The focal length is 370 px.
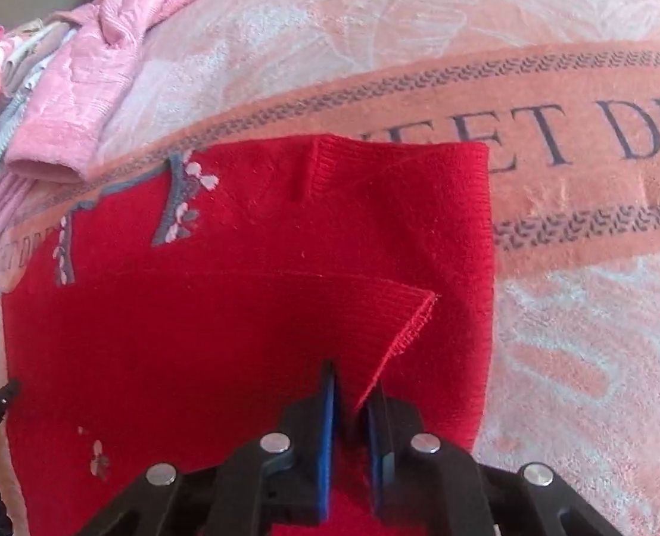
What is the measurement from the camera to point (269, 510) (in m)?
0.062

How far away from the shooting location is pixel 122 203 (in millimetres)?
254

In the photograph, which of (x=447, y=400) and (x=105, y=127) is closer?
(x=447, y=400)

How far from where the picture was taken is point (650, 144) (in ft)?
0.421

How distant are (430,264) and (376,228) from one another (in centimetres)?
2.9

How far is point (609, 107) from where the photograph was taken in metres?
0.143

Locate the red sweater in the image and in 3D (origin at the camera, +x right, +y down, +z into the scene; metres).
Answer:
(241, 276), at (-0.042, 0.004, 0.169)

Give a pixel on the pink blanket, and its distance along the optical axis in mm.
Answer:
[616,311], 119 mm

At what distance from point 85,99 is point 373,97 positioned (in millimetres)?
305

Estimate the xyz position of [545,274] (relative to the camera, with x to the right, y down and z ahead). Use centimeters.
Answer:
(9.2, 0.2, 13.6)

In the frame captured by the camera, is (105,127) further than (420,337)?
Yes

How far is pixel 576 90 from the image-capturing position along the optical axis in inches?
6.02

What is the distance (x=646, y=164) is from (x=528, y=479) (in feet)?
0.554

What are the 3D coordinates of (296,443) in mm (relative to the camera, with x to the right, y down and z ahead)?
(-8, 40, 77)

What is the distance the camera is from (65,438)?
214 millimetres

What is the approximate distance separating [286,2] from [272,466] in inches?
14.10

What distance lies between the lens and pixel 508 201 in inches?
5.98

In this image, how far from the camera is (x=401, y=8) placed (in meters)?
0.220
